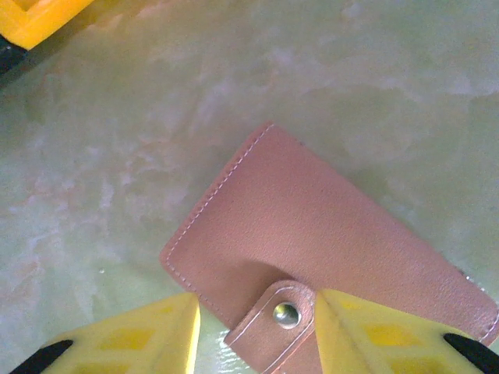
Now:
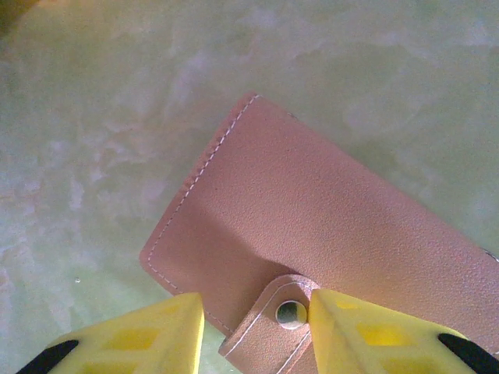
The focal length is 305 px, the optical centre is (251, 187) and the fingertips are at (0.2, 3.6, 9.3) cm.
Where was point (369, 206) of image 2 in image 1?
[362, 225]
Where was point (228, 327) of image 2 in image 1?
[232, 322]
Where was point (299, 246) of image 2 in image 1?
[300, 256]
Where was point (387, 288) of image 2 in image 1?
[374, 296]
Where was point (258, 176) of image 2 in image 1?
[269, 193]
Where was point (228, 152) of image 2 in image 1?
[244, 171]
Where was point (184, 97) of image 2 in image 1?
[208, 118]
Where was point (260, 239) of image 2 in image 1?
[266, 247]
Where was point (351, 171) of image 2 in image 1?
[348, 195]
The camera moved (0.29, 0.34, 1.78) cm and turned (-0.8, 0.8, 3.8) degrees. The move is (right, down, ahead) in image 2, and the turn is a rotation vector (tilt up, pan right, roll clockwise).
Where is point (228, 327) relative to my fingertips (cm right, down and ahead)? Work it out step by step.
In image 1: (232, 322)
Lens distortion: small, but there's too little parallax to triangulate reliably
Estimated depth ~ 10.3 cm
Right of the camera = (x - centre x) * depth / focal length = (228 - 251) * 10.3 / 305 = -0.8 cm
Down from the camera = (y - centre y) * depth / focal length = (327 - 187) * 10.3 / 305 = 4.7 cm
Offset = (right, down, depth) - fingertips = (-0.8, 4.7, 10.3) - (0.2, 3.6, 9.3) = (-1.0, 1.1, 1.0) cm
Is that point where the fingertips would close? maybe
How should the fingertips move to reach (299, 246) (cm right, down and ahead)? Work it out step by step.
In image 1: (300, 256)
Lens distortion: small
With the camera's turn undone = (300, 256) rotated by (0.8, -0.8, -3.8) degrees = (300, 248)
Parallax in y = 248 - 246 = 2 px, too small to triangulate
Estimated depth ~ 9.4 cm
Right of the camera = (x - centre x) * depth / focal length = (299 - 251) * 9.4 / 305 = 1.5 cm
Down from the camera = (y - centre y) * depth / focal length = (246 - 187) * 9.4 / 305 = 1.8 cm
Offset = (right, down, depth) - fingertips = (1.5, 1.8, 9.4) - (0.2, 3.6, 9.3) = (1.3, -1.8, 0.1) cm
Is that point where the fingertips would close? maybe
